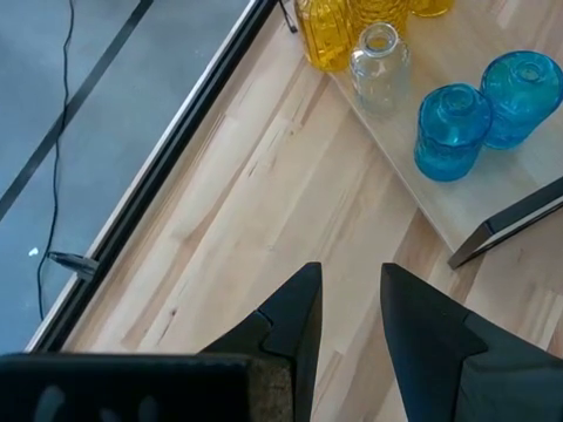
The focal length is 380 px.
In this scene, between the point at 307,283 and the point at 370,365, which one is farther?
the point at 370,365

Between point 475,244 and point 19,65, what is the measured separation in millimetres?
2369

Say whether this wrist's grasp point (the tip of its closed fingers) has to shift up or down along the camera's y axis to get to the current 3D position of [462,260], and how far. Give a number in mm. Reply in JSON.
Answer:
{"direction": "down", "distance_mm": 27}

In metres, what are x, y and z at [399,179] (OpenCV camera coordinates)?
(0.141, -0.037, 0.443)

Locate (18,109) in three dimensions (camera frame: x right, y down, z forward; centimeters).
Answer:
(-123.1, -47.7, 191.6)

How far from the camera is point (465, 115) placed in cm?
29.6

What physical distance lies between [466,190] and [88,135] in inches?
68.75

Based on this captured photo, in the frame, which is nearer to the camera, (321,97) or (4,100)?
(321,97)

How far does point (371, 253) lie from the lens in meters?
0.428

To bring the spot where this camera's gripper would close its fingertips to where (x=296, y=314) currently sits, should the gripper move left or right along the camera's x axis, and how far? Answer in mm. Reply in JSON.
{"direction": "left", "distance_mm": 19}

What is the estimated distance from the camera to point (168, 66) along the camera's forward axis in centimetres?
174.4

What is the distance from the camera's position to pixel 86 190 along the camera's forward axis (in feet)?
5.455

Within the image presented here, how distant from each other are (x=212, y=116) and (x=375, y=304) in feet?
1.100

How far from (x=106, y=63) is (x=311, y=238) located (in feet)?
5.860

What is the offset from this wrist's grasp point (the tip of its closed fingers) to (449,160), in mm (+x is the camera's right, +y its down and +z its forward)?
(134, -67, 230)

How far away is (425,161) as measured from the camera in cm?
36.4

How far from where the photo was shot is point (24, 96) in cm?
193.4

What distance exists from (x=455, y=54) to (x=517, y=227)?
21.1 cm

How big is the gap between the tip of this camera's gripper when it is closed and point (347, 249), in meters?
0.335

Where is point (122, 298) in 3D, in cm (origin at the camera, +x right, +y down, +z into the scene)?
(-19.8, 11.0, 49.8)

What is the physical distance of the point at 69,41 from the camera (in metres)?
1.965

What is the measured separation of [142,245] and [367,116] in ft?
1.077

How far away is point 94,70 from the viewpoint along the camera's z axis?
1.861 meters

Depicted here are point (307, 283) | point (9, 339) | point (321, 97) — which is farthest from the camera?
point (9, 339)

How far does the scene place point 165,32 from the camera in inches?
71.25

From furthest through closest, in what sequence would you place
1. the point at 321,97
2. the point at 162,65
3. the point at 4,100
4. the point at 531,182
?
the point at 4,100, the point at 162,65, the point at 321,97, the point at 531,182

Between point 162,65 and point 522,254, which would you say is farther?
point 162,65
